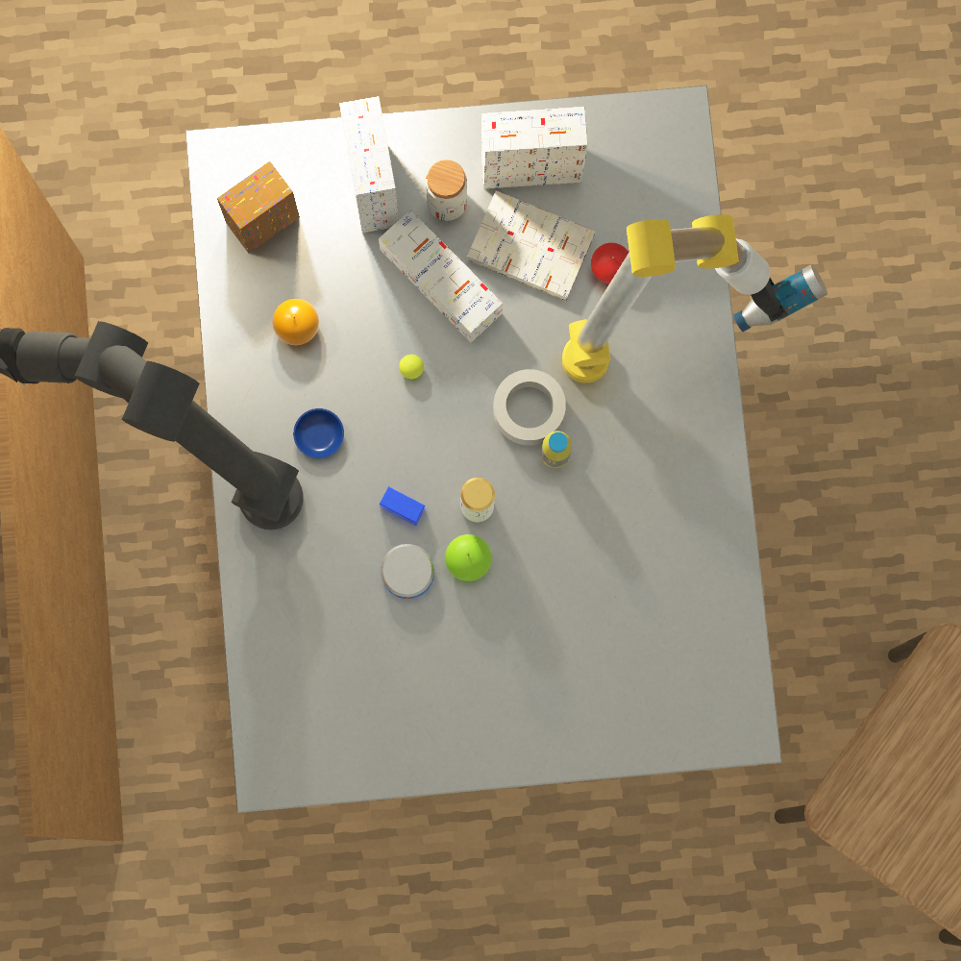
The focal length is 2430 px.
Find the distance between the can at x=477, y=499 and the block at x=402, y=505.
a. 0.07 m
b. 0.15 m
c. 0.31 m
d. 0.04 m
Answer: b. 0.15 m
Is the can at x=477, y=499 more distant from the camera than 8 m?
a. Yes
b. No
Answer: b. No
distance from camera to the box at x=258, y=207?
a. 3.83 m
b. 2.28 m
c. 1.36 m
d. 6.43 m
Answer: a. 3.83 m
